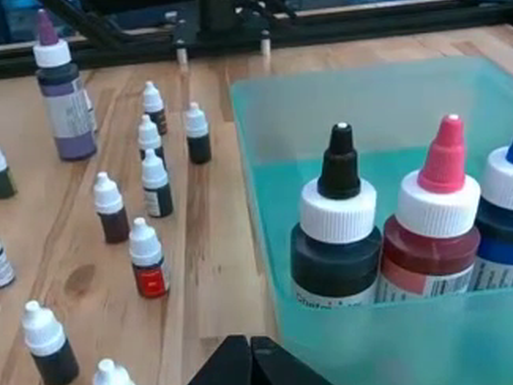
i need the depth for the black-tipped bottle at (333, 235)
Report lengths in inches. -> Estimated at 7.4 in.
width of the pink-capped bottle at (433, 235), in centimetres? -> Probably around 2.6 cm.
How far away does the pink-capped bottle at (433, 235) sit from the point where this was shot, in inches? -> That's 7.1 in.
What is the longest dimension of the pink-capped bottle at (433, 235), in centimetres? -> 6.5 cm, roughly.
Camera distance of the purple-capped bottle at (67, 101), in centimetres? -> 42.0 cm.
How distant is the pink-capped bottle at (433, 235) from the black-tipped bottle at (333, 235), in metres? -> ~0.034 m
